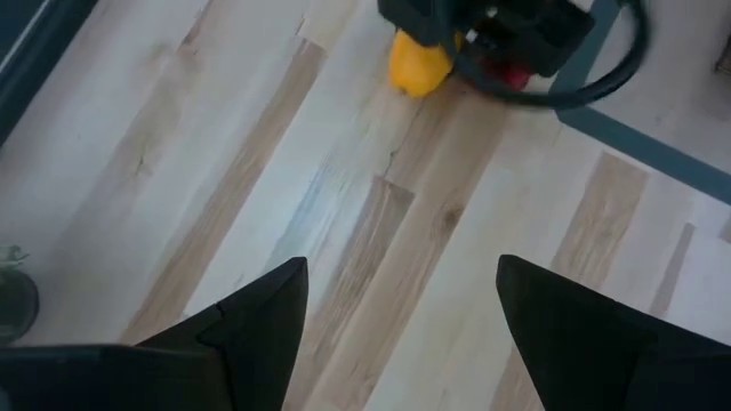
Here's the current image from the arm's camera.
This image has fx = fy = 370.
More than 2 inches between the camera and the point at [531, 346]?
Yes
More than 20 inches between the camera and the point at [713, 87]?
No
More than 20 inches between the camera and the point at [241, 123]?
No
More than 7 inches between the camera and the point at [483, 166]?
Yes
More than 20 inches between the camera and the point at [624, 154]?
No
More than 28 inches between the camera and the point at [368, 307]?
No
